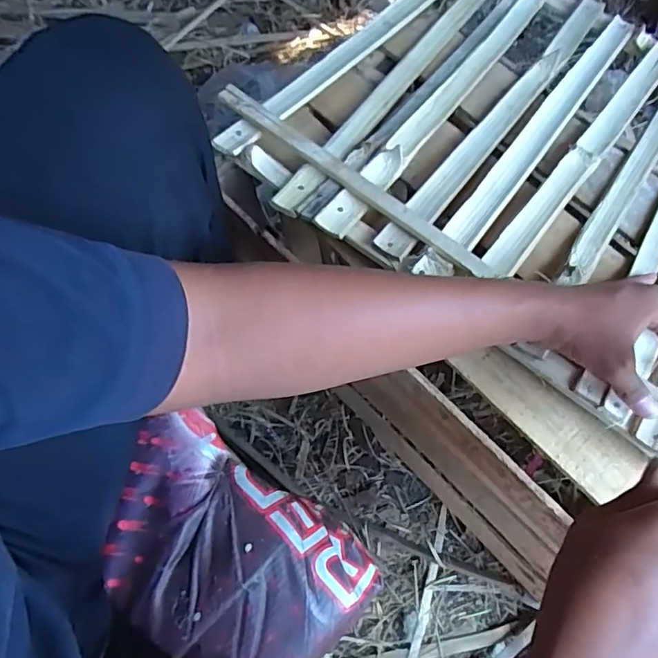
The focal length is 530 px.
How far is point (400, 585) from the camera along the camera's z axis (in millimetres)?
728

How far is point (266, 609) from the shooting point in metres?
0.509

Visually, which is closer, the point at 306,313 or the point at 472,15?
the point at 306,313

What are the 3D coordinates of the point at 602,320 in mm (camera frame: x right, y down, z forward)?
(203, -5, 365)

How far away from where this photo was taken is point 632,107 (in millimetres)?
567

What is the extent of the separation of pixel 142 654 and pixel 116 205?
1.261ft

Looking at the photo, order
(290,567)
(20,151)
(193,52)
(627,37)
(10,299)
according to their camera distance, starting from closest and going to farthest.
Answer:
(10,299)
(20,151)
(290,567)
(627,37)
(193,52)

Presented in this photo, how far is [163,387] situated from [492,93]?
48.6cm

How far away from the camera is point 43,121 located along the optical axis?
1.332ft

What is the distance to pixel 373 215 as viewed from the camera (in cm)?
50.4

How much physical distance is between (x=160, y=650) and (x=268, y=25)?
1044 mm

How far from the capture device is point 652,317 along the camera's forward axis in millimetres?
375

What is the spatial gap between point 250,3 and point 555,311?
3.220 ft

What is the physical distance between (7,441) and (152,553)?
0.290 metres

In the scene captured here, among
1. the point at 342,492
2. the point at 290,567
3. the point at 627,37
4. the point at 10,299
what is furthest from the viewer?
the point at 342,492

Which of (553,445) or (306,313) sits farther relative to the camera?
(553,445)

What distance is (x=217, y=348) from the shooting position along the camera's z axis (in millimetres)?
337

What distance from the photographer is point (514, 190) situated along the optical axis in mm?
514

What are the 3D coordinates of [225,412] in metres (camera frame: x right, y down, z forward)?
(-0.143, 0.127, 0.827)

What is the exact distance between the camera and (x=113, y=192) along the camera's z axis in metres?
0.443

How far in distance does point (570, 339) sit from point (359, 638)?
1.838 feet

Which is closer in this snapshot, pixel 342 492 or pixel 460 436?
pixel 460 436

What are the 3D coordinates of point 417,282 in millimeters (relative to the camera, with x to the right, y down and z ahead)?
(66, -32, 374)
